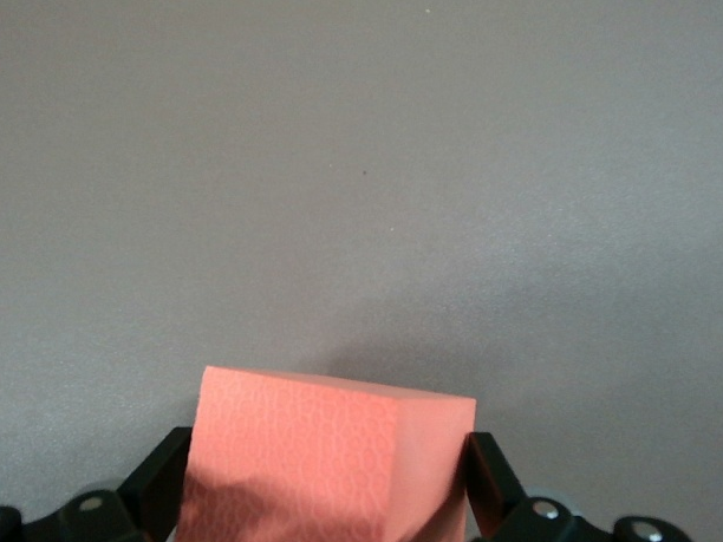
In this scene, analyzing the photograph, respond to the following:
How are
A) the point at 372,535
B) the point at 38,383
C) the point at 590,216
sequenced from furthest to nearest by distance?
the point at 590,216 → the point at 38,383 → the point at 372,535

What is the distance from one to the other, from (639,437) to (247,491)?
0.157 m

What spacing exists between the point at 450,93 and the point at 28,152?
17.9cm

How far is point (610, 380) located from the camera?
0.603ft

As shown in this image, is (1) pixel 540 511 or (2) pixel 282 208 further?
(2) pixel 282 208

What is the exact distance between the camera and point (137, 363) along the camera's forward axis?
173 millimetres

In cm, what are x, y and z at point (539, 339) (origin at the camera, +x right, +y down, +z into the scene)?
(7.2, 2.8, 18.5)

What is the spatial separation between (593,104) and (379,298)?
0.436 feet

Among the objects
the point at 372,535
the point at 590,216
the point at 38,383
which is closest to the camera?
the point at 372,535

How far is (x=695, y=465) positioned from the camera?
7.06 inches

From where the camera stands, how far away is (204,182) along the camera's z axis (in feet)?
0.619

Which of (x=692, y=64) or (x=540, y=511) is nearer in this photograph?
(x=540, y=511)

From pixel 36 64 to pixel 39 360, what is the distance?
124 millimetres

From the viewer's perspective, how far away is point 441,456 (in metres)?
0.125

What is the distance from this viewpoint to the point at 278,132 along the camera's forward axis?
195 millimetres

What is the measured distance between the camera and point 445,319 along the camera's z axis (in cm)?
18.4

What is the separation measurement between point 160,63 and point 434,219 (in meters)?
0.135

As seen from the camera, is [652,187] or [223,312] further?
[652,187]

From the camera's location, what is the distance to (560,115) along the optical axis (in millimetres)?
206

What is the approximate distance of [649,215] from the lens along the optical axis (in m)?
0.199

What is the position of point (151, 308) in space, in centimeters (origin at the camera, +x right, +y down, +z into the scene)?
(-8.2, 1.5, 17.7)

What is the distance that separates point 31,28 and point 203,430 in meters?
0.194

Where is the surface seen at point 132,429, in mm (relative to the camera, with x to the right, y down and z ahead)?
(-85, 59, 168)
